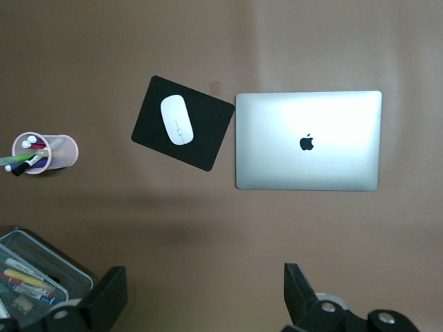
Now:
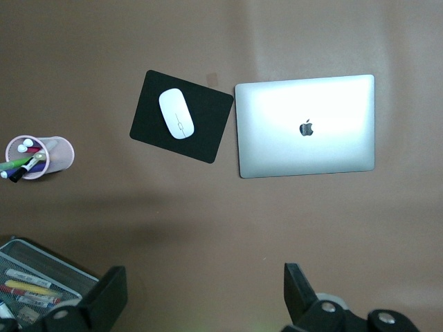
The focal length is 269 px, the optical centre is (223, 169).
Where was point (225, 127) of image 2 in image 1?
[225, 136]
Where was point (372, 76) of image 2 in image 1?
[379, 92]
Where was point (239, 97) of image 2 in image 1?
[240, 107]
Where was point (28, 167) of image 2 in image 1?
[31, 163]
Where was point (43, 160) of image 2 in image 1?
[46, 157]
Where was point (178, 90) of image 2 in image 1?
[181, 96]
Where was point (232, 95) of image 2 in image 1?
[234, 104]
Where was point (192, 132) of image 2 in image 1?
[191, 139]
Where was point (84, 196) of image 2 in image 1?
[84, 194]
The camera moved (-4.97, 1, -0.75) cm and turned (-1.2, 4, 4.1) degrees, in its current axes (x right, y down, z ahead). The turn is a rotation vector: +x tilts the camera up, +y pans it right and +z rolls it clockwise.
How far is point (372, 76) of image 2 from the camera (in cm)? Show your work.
Same point in image 1: (379, 92)
Lens distortion: small
Corrected for the turn = (379, 92) rotated by (1.2, -4, -4.1) degrees = (350, 79)
Parallax in x = 350 - 372 = -22 px
Pixels from centre = 350 - 223 = 127 px
Depth = (focal length × move right - pixels from centre × move ahead) / parallax = (269 × (-4.97) - 127 × (-0.75)) / (-22) = (-1336.93 - (-95.25)) / (-22) = -1241.68 / (-22) = 56.4 cm
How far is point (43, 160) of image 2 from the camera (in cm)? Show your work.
Same point in image 1: (46, 157)
Lens distortion: small
Corrected for the turn = (46, 157) rotated by (1.2, -4, -4.1) degrees = (17, 165)
Parallax in x = 17 - 43 = -26 px
Pixels from centre = 17 - 223 = -206 px
Depth = (focal length × move right - pixels from centre × move ahead) / parallax = (269 × (-4.97) - (-206) × (-0.75)) / (-26) = (-1336.93 - 154.5) / (-26) = -1491.43 / (-26) = 57.4 cm
